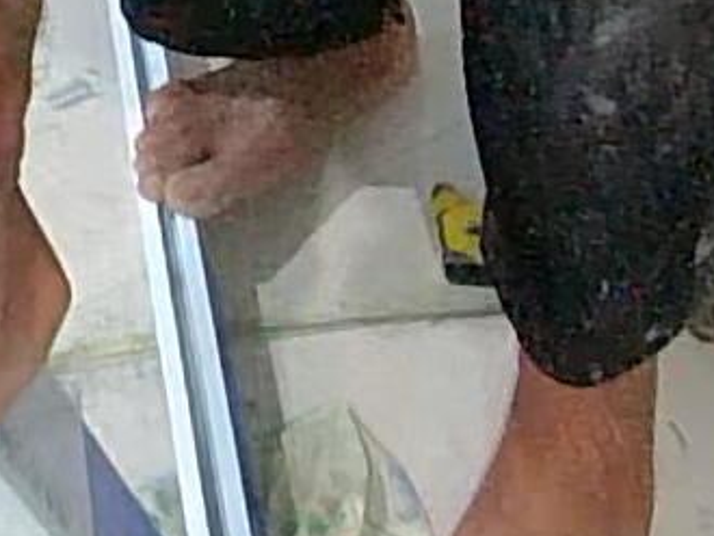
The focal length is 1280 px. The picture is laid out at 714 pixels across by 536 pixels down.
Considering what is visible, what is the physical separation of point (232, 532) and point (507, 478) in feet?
0.51

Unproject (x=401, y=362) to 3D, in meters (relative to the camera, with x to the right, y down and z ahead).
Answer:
(0.029, 0.062, 0.832)

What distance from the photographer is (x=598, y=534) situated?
693mm

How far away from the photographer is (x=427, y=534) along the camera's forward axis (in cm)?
73.5

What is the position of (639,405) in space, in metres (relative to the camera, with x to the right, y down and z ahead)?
(0.167, 0.081, 0.745)

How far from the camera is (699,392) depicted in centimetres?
77.6

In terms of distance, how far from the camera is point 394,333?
846 mm

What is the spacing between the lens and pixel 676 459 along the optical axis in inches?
29.43

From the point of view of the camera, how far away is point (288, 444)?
0.78 metres

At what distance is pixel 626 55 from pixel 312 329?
15.89 inches

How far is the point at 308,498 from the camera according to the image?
743 millimetres

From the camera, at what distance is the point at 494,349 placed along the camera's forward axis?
2.717 feet

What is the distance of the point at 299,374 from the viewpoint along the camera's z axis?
0.82 m

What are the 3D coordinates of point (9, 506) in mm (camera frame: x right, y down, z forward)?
(-200, 139, 744)

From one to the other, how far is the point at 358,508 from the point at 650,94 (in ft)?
1.09
